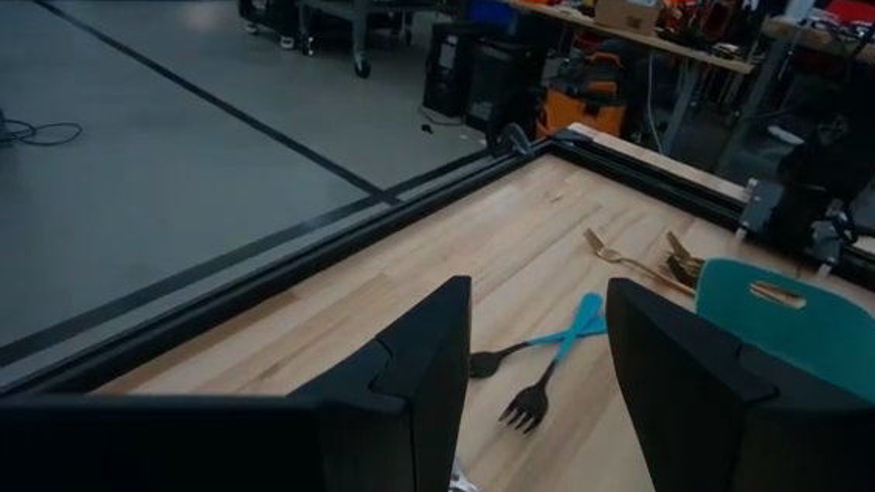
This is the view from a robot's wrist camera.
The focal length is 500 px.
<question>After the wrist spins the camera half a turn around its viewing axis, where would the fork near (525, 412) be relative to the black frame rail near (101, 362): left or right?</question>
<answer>left</answer>
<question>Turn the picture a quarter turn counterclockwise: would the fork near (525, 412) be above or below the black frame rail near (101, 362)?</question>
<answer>above</answer>
